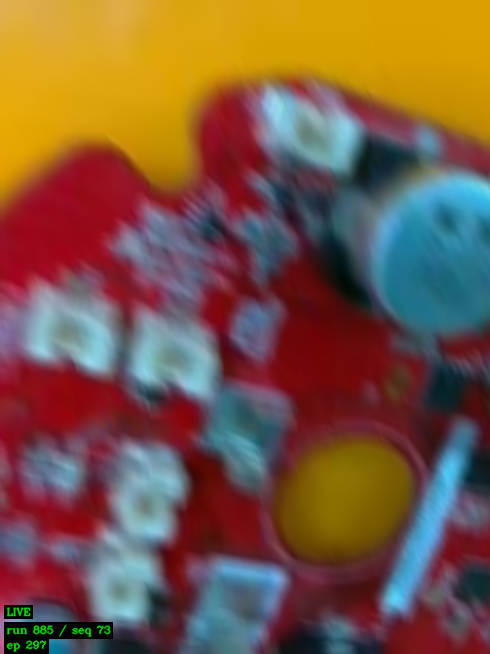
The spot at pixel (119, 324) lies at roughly 0.099 meters from the camera.
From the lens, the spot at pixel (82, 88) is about 0.105 meters away.
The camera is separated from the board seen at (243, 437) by 0.106 meters.
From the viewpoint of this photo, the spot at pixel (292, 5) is 0.103 meters away.
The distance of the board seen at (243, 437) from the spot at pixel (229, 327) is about 0.014 meters.
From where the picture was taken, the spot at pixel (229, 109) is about 0.096 meters away.
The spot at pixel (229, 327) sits 0.102 meters from the camera.
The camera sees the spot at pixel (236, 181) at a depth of 0.097 meters.
